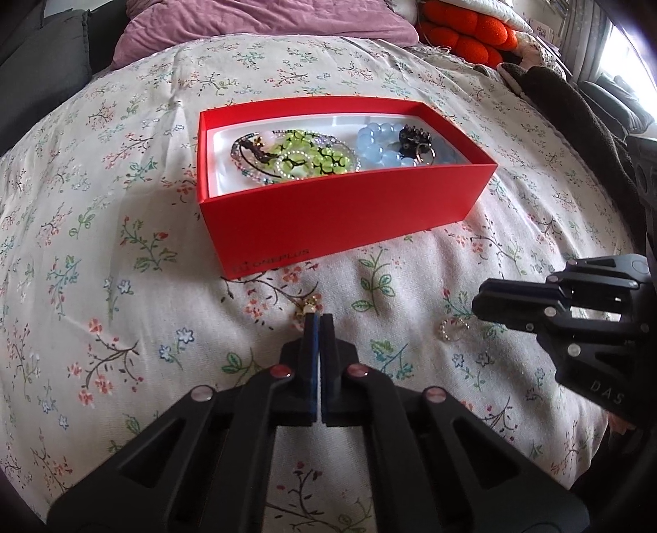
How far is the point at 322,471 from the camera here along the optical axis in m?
0.081

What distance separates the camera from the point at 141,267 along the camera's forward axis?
0.400 ft

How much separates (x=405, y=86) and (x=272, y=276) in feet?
1.165

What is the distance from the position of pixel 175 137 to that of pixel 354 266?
0.196m

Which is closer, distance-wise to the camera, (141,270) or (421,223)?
(141,270)

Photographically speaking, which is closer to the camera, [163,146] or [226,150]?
[226,150]

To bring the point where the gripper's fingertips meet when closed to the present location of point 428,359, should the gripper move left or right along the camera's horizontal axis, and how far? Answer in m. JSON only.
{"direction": "right", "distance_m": 0.060}

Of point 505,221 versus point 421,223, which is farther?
point 505,221

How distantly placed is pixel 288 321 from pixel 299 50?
396mm

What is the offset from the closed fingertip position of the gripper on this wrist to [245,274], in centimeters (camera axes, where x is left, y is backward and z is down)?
(3.8, 0.0, -2.6)

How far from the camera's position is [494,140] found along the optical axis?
272mm

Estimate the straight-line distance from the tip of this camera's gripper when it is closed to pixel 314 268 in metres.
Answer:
0.030

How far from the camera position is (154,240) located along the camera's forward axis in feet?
0.439

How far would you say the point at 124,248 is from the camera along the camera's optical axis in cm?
12.5

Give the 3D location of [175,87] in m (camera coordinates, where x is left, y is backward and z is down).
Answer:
(0.183, -0.231, -0.220)

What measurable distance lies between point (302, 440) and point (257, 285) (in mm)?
82

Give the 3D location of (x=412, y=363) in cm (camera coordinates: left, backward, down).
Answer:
(-5.0, -11.8, 5.5)

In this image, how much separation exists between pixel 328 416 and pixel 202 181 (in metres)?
0.099

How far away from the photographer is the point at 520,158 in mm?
253

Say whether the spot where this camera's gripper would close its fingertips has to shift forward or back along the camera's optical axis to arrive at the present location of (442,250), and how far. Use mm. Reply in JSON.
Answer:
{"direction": "forward", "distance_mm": 26}

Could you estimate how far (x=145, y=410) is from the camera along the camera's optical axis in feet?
0.275

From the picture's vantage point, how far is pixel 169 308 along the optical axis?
4.56 inches

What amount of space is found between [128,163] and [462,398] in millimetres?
304

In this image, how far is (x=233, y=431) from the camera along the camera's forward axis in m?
0.056

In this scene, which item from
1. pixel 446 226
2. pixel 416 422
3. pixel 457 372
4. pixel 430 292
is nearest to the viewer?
pixel 416 422

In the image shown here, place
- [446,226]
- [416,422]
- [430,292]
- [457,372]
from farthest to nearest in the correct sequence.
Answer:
1. [446,226]
2. [430,292]
3. [457,372]
4. [416,422]

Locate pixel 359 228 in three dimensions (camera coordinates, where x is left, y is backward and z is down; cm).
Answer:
(-2.2, -13.4, -1.6)
